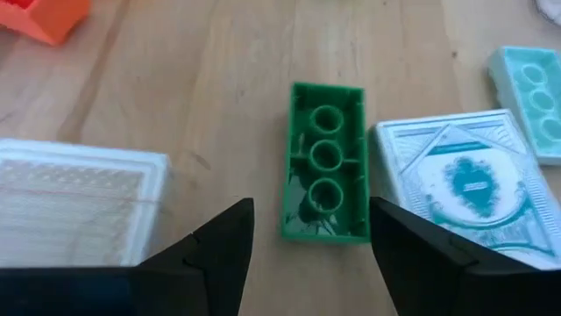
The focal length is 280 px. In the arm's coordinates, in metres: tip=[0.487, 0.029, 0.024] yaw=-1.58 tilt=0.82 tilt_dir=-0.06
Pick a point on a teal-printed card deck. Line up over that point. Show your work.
Teal-printed card deck: pixel (464, 183)
Spot straight below the gripper: (309, 207)
Error right in the image ≈ 0.062 m
Error up in the image ≈ 0.010 m
Image right, in the arm's axes = (cos(yaw), sin(yaw)) = (cos(-1.58), sin(-1.58)) = (-0.009, -1.000)
Image up, in the arm's axes = (-sin(yaw), cos(yaw)) = (1.000, -0.009)
Move = error right × image right + error up × image up = 0.062 × (-0.009, -1.000) + 0.010 × (1.000, -0.009) = (0.009, -0.062) m
New position = tip + move = (0.487, 0.029) + (0.009, -0.062) = (0.496, -0.033) m
Distance to move = √(0.009² + (-0.062)²) = 0.063 m
Already lined up (within 0.02 m)? 0.063 ≥ 0.02, so no
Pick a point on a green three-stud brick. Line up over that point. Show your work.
Green three-stud brick: pixel (326, 162)
Spot straight below the gripper: (309, 207)
Error right in the image ≈ 0.008 m
Error up in the image ≈ 0.018 m
Image right, in the arm's axes = (cos(yaw), sin(yaw)) = (cos(-1.58), sin(-1.58)) = (-0.009, -1.000)
Image up, in the arm's axes = (-sin(yaw), cos(yaw)) = (1.000, -0.009)
Move = error right × image right + error up × image up = 0.008 × (-0.009, -1.000) + 0.018 × (1.000, -0.009) = (0.018, -0.008) m
New position = tip + move = (0.487, 0.029) + (0.018, -0.008) = (0.505, 0.021) m
Distance to move = √(0.018² + (-0.008)²) = 0.01970 m
Already lined up (within 0.02 m)? 0.01970 < 0.02, so yes
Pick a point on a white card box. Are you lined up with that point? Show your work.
White card box: pixel (79, 202)
Spot straight below the gripper: (309, 207)
Error right in the image ≈ -0.082 m
Error up in the image ≈ -0.002 m
Image right, in the arm's axes = (cos(yaw), sin(yaw)) = (cos(-1.58), sin(-1.58)) = (-0.009, -1.000)
Image up, in the arm's axes = (-sin(yaw), cos(yaw)) = (1.000, -0.009)
Move = error right × image right + error up × image up = -0.082 × (-0.009, -1.000) + (-0.002) × (1.000, -0.009) = (-0.001, 0.082) m
New position = tip + move = (0.487, 0.029) + (-0.001, 0.082) = (0.486, 0.111) m
Distance to move = √((-0.001)² + 0.082²) = 0.082 m
Lined up (within 0.02 m)? 0.082 ≥ 0.02, so no
